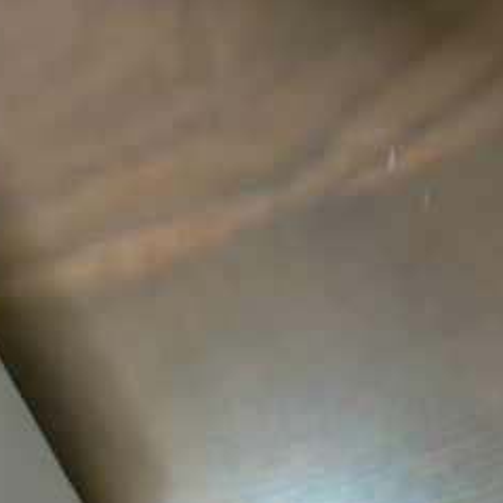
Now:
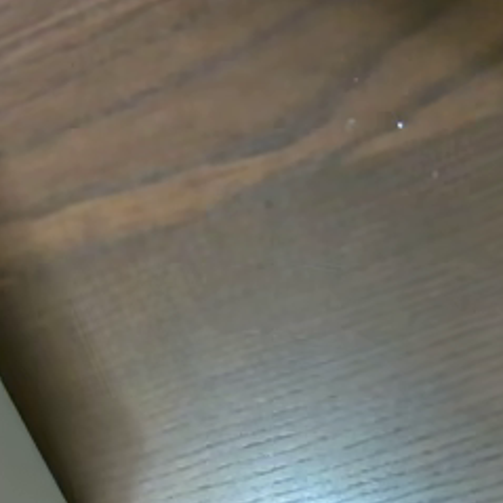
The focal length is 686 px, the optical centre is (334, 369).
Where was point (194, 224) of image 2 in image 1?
[205, 257]
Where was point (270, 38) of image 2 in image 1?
[269, 85]
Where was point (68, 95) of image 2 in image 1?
[85, 146]
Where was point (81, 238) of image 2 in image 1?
[101, 276]
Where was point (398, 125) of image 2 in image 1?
[391, 157]
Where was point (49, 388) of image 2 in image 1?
[75, 417]
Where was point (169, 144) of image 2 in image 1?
[179, 185]
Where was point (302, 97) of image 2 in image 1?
[300, 137]
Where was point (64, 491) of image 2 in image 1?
out of view
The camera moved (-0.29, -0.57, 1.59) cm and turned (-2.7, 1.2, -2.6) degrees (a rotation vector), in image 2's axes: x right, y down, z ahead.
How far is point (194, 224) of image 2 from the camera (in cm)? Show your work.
Same point in image 1: (205, 257)
Lens distortion: small
Corrected for the turn = (205, 257) rotated by (2.7, -1.2, 2.6) degrees = (195, 217)
Shift in y = 217 − 224 = -7 px, too small to triangulate
Estimated depth ≈ 26.2 cm
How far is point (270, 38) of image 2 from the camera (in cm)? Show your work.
Same point in image 1: (269, 85)
Lens distortion: small
Corrected for the turn = (269, 85) rotated by (2.7, -1.2, 2.6) degrees = (267, 43)
Shift in y = 43 − 38 = 5 px, too small to triangulate
Estimated depth ≈ 24.8 cm
